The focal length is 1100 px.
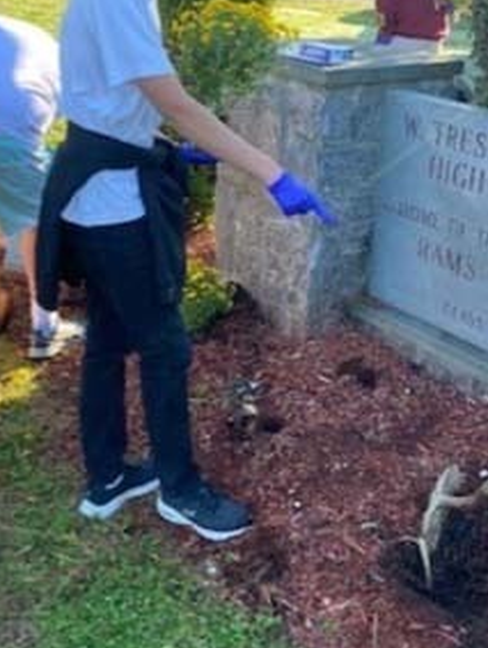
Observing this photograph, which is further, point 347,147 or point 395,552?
point 347,147

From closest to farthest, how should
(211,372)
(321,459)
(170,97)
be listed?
(170,97)
(321,459)
(211,372)

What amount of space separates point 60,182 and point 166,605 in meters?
1.24

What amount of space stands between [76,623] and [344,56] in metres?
2.35

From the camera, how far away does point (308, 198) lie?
2.95 metres

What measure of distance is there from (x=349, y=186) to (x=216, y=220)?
90cm

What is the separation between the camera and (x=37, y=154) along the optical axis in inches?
169

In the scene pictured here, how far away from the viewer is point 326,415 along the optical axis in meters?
3.94

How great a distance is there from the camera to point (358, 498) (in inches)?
138

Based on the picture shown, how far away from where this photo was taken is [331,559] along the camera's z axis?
3.28 metres

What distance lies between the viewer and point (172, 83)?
289cm

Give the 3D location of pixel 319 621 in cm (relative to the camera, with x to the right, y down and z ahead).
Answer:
(21, 82, 309)

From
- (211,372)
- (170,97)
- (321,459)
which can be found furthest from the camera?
(211,372)

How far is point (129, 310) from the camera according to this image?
3.20 metres

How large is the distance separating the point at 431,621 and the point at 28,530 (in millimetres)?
1299

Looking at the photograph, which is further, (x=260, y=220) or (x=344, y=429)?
(x=260, y=220)

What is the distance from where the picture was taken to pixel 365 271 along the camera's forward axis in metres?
4.46

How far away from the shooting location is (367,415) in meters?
3.92

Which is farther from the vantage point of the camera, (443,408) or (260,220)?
(260,220)

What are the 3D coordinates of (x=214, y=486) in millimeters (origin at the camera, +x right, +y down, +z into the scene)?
(-100, 541, 3710)

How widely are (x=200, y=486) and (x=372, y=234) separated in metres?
1.43

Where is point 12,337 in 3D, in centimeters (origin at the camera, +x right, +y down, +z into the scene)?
(-103, 6, 493)

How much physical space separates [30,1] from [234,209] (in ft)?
41.8
